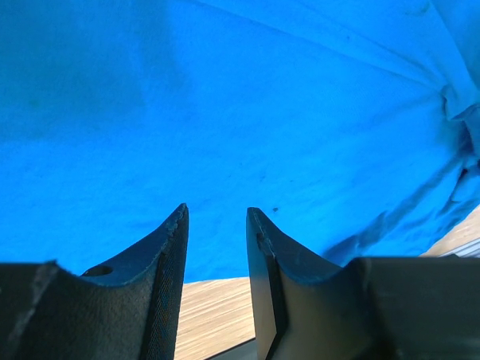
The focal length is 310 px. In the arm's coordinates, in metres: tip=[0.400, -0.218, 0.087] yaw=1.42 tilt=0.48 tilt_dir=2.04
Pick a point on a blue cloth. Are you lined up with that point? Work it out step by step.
Blue cloth: pixel (314, 101)
Where the gripper would land: (176, 140)
Gap right in the image ≈ 0.106 m
Gap up in the image ≈ 0.011 m
Image right, in the arm's axes = (cos(yaw), sin(yaw)) = (cos(1.42), sin(1.42)) = (0.150, 0.989)
Image up, in the arm's axes = (-sin(yaw), cos(yaw)) = (-0.989, 0.150)
Move = gap right · image right + gap up · image up = 0.106 · (0.150, 0.989) + 0.011 · (-0.989, 0.150) = (0.005, 0.106) m
Goal = tip + move = (0.400, -0.218) + (0.005, 0.106) = (0.405, -0.112) m
Length of the move = √(0.005² + 0.106²) = 0.106 m
Lined up (within 0.02 m)? 0.106 ≥ 0.02, so no
